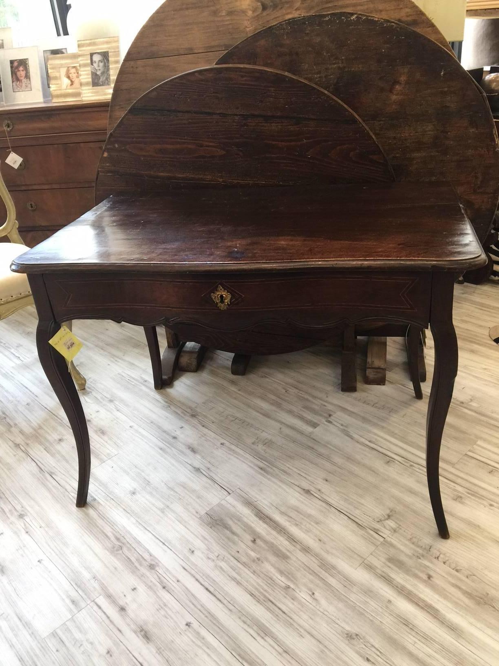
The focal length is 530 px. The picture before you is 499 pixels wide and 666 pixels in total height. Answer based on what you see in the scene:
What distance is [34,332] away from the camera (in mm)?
2457

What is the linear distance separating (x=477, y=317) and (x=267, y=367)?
3.04 ft

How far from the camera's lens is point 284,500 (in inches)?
56.9

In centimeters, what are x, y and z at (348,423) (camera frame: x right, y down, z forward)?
(32, 29, 170)

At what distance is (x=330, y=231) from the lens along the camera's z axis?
1.13 m

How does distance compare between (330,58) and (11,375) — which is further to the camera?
(11,375)

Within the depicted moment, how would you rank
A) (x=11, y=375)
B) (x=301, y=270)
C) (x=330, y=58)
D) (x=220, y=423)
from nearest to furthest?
(x=301, y=270), (x=330, y=58), (x=220, y=423), (x=11, y=375)

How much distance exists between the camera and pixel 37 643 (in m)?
1.15

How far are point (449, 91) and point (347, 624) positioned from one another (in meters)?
1.36

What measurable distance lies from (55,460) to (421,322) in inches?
47.8

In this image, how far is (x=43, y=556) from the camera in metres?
1.35

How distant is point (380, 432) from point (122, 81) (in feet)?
4.68

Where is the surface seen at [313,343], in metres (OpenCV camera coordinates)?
(0.22, 0.04, 1.81)

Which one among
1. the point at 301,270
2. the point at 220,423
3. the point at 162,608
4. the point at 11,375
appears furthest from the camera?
the point at 11,375

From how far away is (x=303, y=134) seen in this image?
4.92 feet

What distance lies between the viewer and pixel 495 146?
146cm

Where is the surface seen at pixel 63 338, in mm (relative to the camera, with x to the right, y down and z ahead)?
(-443, 13, 1260)

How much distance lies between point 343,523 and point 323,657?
1.13 feet

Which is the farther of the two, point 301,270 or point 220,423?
point 220,423

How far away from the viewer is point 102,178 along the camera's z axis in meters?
1.70

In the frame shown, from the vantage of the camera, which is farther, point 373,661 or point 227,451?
point 227,451

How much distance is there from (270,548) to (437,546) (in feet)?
1.32

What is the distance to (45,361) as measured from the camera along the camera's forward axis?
128cm
